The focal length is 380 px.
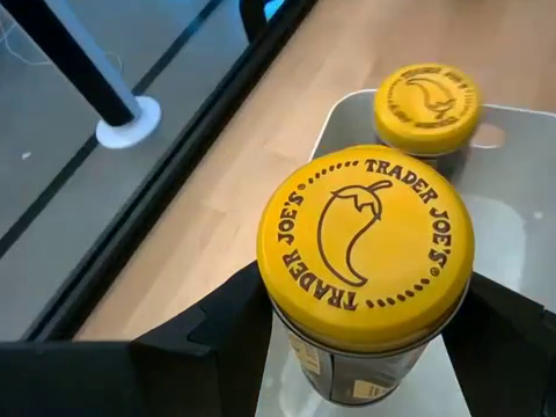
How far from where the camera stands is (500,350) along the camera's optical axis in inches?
2.65

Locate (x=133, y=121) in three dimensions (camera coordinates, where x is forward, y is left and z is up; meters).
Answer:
(1.690, 0.622, 0.380)

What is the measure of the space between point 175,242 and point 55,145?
1769mm

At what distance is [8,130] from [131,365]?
90.33 inches

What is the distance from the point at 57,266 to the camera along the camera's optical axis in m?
1.422

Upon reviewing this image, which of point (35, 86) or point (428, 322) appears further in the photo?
point (35, 86)

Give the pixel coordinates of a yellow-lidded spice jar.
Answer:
(365,261)

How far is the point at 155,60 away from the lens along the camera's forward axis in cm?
198.5

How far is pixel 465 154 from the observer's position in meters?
0.183

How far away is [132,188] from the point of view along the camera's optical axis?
1.525 meters

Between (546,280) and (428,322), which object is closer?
(428,322)

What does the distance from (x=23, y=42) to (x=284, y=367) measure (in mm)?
2764

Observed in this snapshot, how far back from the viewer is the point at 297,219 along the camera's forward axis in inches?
3.42

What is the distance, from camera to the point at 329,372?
0.094 m

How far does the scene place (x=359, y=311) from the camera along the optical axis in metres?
0.072

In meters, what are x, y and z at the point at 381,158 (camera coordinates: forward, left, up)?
(0.090, -0.026, 0.012)

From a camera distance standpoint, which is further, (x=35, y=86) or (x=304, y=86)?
(x=35, y=86)

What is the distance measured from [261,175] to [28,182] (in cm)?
173.1
